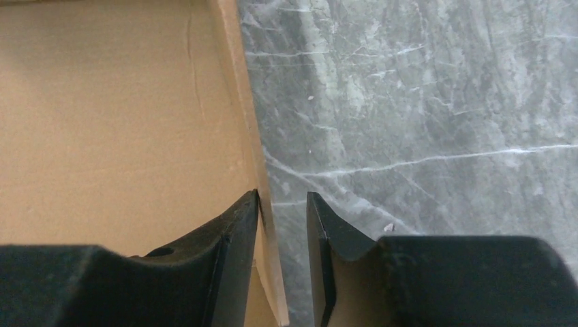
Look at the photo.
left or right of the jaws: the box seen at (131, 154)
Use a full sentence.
The side of the gripper that the box seen at (131, 154) is on is the left.

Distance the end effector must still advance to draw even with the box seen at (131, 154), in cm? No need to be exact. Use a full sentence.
Moving straight along its axis, the tool tip reaches the level of the box seen at (131, 154) after 4 cm.

